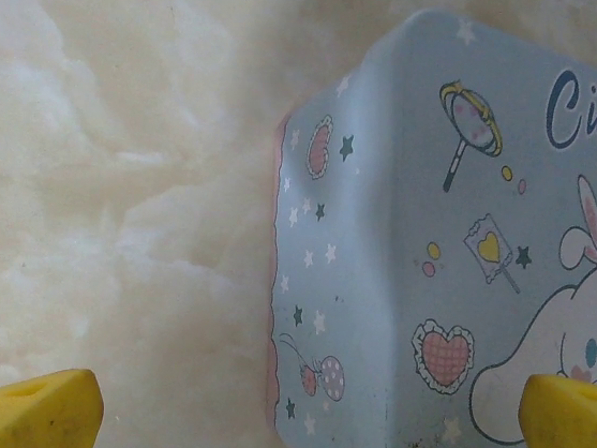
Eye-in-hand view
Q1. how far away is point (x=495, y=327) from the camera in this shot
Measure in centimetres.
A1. 10.0 cm

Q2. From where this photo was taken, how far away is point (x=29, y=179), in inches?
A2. 4.9 in

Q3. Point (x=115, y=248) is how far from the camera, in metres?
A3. 0.134 m

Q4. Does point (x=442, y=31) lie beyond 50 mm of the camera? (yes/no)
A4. yes

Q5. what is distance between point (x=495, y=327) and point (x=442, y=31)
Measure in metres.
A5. 0.071 m

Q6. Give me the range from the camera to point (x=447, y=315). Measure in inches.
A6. 3.7 in

